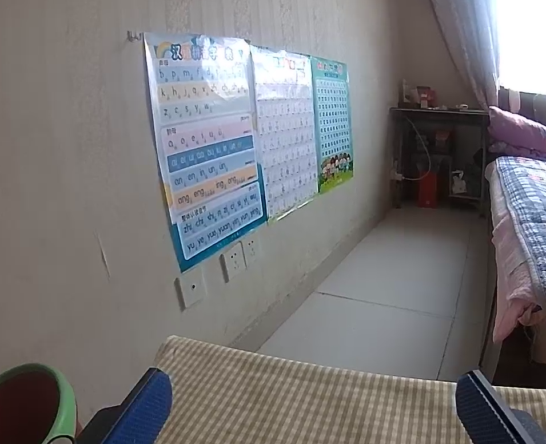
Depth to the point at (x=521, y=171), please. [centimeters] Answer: around 126.7 centimeters
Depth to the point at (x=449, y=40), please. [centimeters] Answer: around 217.0 centimeters
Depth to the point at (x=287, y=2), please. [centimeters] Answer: around 113.1 centimeters
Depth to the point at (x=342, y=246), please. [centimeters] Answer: around 170.4 centimeters
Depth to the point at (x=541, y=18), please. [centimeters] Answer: around 176.2 centimeters
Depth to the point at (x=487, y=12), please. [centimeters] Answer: around 190.6 centimeters
